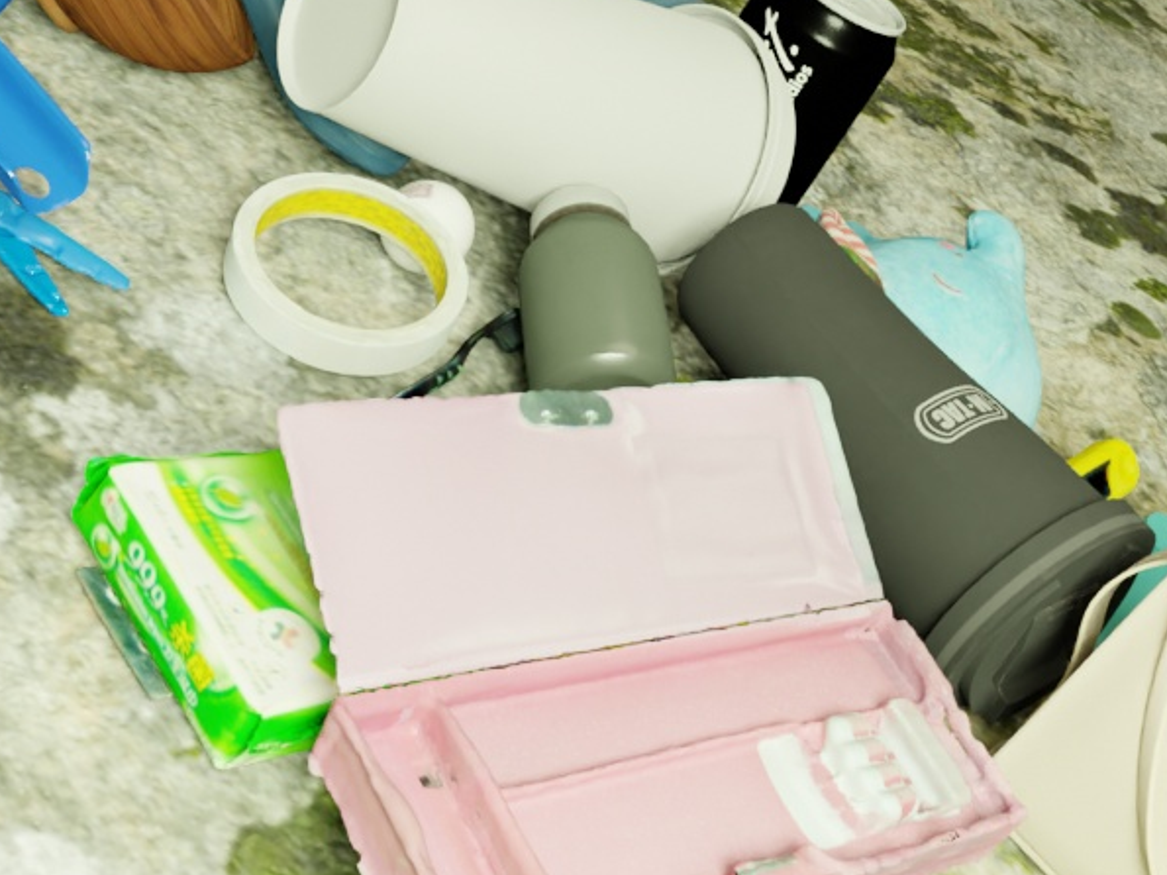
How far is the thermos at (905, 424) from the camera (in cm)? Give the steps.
Edge pixels: (682, 273), (1076, 631)
Physical size across the view ≈ 21.9 cm
Size in the image = √((1076 − 682)² + (631 − 273)²) = 532 px
Focal length ≈ 1800 px
Distance from the camera = focal length × physical size / size in the image = 1800 × 21.9 / 532 = 74.1 cm
